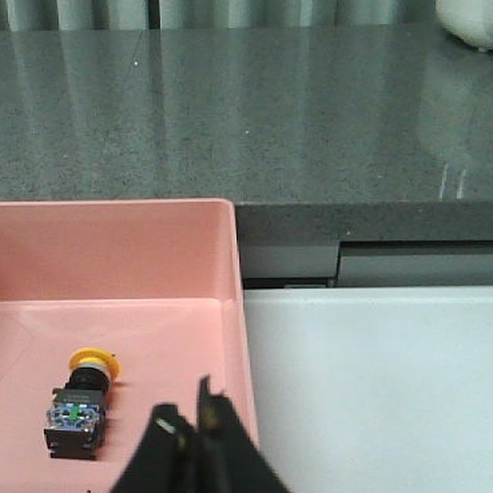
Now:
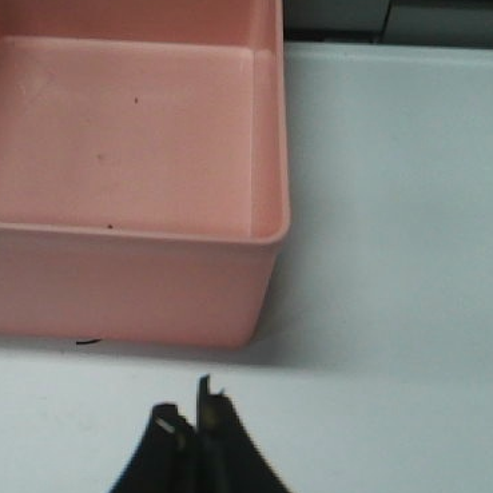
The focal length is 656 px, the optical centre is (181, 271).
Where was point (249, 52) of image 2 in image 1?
[215, 304]
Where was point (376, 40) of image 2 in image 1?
[331, 284]
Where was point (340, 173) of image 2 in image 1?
[310, 419]
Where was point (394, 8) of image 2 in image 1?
[343, 258]
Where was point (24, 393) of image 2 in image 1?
out of view
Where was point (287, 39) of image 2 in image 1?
[248, 287]
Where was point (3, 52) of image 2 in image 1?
out of view
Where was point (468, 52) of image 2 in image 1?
[415, 292]
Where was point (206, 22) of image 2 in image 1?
[174, 279]
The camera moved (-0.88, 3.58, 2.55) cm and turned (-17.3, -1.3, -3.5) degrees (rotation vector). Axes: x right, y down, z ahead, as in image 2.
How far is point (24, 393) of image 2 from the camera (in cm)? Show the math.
Same point in image 1: out of view, so can't triangulate
Depth by eye ≈ 36.0 cm
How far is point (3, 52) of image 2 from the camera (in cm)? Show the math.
Same point in image 1: out of view, so can't triangulate
Depth by eye ≈ 55.6 cm
